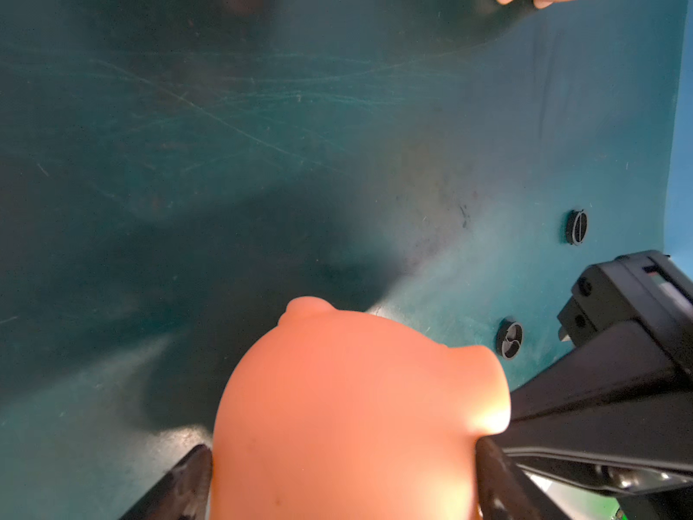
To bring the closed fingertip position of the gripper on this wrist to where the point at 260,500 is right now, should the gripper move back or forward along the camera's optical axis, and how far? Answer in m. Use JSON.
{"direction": "back", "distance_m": 0.020}

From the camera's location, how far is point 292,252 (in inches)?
5.81

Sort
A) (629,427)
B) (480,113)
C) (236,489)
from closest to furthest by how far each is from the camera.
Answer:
(236,489) → (629,427) → (480,113)

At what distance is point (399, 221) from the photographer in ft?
0.60

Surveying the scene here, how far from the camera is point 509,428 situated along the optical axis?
0.378 feet

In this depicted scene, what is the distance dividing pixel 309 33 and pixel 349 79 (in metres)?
0.03

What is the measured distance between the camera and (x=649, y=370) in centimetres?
10.7

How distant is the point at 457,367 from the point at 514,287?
0.22 metres

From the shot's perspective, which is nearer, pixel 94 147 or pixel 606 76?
pixel 94 147

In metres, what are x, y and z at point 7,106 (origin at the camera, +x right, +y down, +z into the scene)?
(-0.105, -0.045, 0.090)

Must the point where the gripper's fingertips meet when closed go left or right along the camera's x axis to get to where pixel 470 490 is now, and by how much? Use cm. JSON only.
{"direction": "right", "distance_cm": 3.7}

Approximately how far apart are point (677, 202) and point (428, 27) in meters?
0.56

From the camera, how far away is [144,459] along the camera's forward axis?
12.5cm

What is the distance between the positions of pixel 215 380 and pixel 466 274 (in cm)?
18.7

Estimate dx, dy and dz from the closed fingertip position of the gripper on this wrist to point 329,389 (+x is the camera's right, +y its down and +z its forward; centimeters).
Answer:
(-0.3, -2.0, -1.3)

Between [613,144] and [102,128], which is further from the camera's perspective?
[613,144]

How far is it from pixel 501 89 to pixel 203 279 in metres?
0.23

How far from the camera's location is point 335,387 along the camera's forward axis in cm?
8.0

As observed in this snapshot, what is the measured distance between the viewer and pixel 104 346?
0.365ft

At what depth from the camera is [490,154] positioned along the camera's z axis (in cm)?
22.1

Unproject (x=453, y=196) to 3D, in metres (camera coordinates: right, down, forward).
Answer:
(0.074, -0.041, 0.206)

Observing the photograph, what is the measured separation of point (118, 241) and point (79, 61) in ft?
0.18

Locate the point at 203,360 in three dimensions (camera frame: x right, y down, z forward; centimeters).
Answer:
(-6.6, 4.4, 13.2)

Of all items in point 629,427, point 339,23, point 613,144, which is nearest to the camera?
point 629,427

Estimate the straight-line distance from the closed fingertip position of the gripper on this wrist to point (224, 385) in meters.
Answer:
0.07

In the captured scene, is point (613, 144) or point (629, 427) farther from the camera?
point (613, 144)

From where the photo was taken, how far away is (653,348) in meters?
0.11
